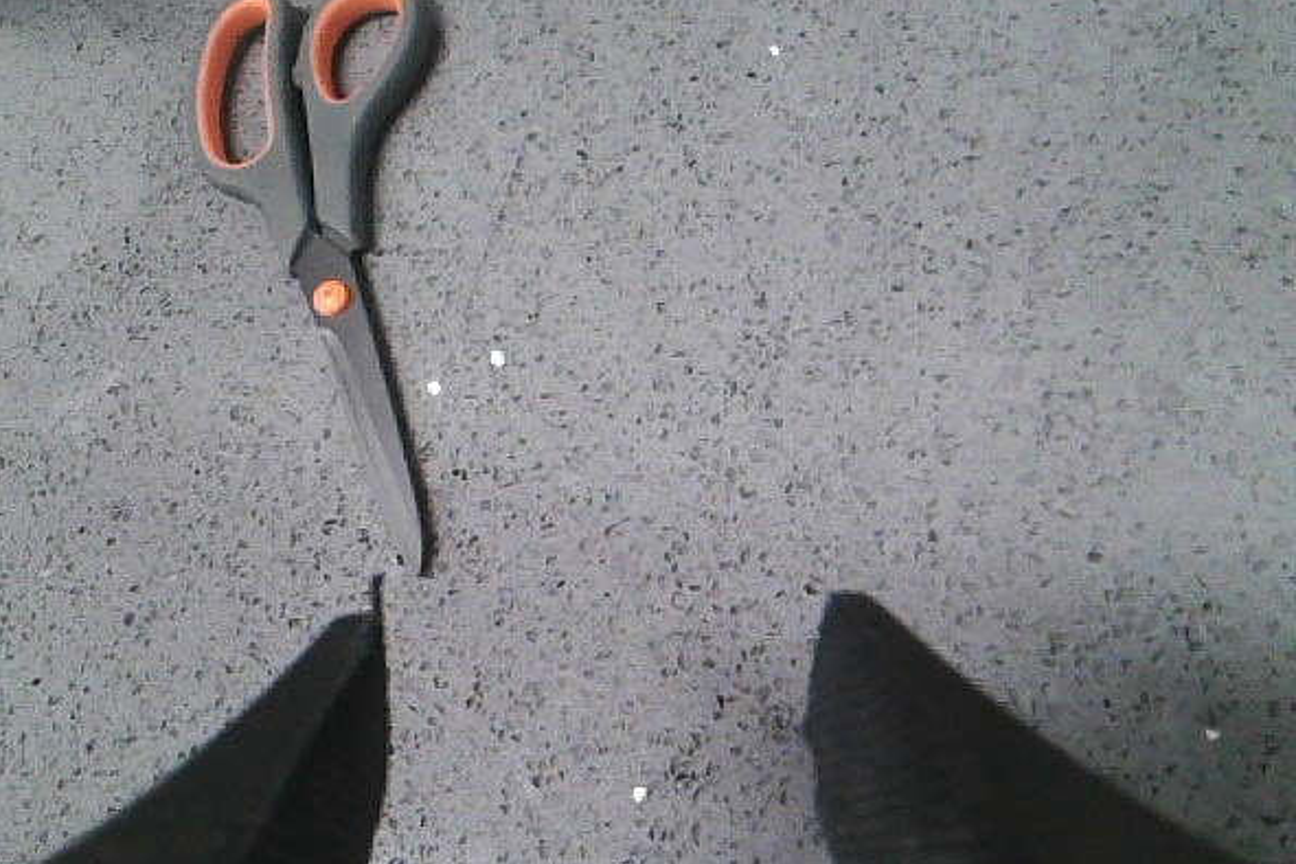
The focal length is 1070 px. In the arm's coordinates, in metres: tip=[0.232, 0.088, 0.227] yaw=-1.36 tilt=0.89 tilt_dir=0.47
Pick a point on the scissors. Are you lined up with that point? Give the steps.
Scissors: pixel (310, 174)
Spot straight below the gripper: (784, 807)
Gap right in the picture ~ -0.115 m
Gap up in the picture ~ 0.176 m
Picture right, in the arm's axes = (cos(yaw), sin(yaw)) = (cos(-1.36), sin(-1.36)) = (0.209, -0.978)
Picture up, in the arm's axes = (-sin(yaw), cos(yaw)) = (0.978, 0.209)
Move = gap right * picture right + gap up * picture up = -0.115 * (0.209, -0.978) + 0.176 * (0.978, 0.209) = (0.148, 0.149) m
New position = tip + move = (0.232, 0.088) + (0.148, 0.149) = (0.380, 0.237) m
Distance to move = sqrt(0.148**2 + 0.149**2) = 0.210 m
Lined up (within 0.02 m)? 0.210 >= 0.02, so no
